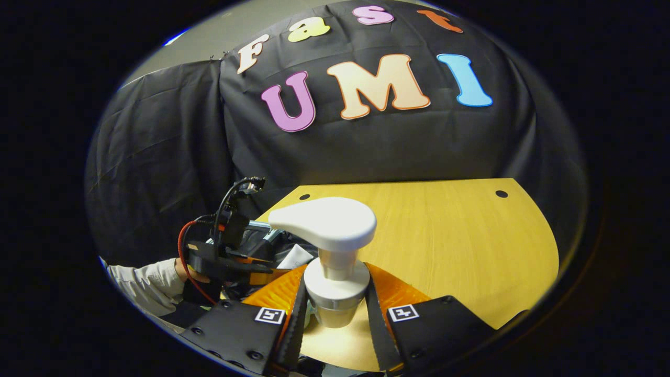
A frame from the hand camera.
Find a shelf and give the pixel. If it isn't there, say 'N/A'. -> N/A
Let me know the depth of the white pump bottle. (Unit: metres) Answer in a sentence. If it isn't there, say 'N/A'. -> From the look of it, the white pump bottle is 0.078 meters from the camera.
